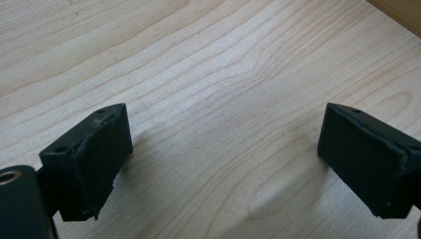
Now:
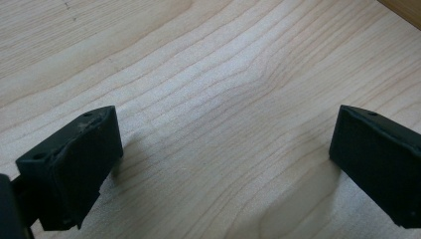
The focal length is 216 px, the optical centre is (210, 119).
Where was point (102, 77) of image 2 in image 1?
[102, 67]
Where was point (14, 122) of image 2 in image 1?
[18, 108]
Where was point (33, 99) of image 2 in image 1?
[36, 87]
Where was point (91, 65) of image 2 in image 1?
[92, 56]
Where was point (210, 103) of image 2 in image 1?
[204, 92]
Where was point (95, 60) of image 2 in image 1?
[96, 51]
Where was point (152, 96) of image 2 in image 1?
[149, 85]
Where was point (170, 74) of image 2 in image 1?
[167, 65]
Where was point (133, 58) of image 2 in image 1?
[132, 50]
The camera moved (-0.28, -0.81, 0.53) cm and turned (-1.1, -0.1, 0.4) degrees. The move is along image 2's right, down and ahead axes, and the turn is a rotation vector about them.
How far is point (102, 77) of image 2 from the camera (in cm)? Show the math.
Same point in image 1: (102, 67)
Lens distortion: small
Corrected for the turn = (102, 67) rotated by (1.1, 0.1, -0.4) degrees = (102, 63)
Disparity in y = 63 - 77 = -14 px
Pixels from centre = 63 - 119 = -56 px
Depth = (focal length · move down - pixels from centre · move ahead) / disparity = (216 · (-0.81) - (-56) · 0.53) / (-14) = (-174.96 - (-29.68)) / (-14) = -145.28 / (-14) = 10.4 cm
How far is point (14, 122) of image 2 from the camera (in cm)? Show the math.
Same point in image 1: (18, 108)
Lens distortion: small
Corrected for the turn = (18, 108) rotated by (1.1, 0.1, -0.4) degrees = (18, 105)
Disparity in y = 105 - 122 = -17 px
Pixels from centre = 105 - 119 = -14 px
Depth = (focal length · move down - pixels from centre · move ahead) / disparity = (216 · (-0.81) - (-14) · 0.53) / (-17) = (-174.96 - (-7.42)) / (-17) = -167.54 / (-17) = 9.9 cm
